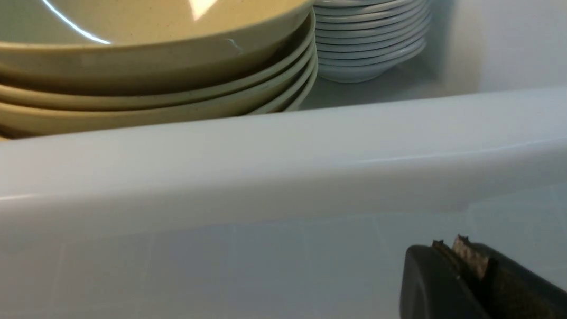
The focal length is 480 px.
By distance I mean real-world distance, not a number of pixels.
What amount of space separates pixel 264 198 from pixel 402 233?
0.164ft

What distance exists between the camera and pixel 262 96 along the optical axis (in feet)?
0.781

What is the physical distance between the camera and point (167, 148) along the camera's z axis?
13.9 cm

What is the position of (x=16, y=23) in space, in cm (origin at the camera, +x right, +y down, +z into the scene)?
(-17.5, -8.9, 30.8)

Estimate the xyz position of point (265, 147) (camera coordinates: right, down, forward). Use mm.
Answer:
(-5, -3, 136)

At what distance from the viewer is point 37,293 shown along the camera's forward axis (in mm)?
167

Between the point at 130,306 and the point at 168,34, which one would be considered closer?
the point at 130,306

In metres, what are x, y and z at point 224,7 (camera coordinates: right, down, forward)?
(-0.044, -0.113, 0.355)

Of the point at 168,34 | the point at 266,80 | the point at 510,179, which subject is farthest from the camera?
the point at 168,34

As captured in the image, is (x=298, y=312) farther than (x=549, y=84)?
No

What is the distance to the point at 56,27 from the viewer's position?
332 mm

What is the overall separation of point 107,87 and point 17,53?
1.42 inches

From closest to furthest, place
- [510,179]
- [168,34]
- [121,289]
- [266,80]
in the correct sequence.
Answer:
1. [510,179]
2. [121,289]
3. [266,80]
4. [168,34]

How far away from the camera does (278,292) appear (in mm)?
185

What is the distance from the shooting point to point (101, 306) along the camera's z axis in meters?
0.180

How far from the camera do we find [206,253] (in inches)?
6.11

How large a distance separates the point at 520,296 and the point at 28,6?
1.111 feet

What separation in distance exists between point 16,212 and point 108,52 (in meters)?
0.081

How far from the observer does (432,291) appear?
9.6cm

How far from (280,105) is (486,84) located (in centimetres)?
18.0

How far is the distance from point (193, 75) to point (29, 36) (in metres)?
0.171

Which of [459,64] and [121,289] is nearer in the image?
[121,289]

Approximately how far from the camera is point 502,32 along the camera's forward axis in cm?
32.7
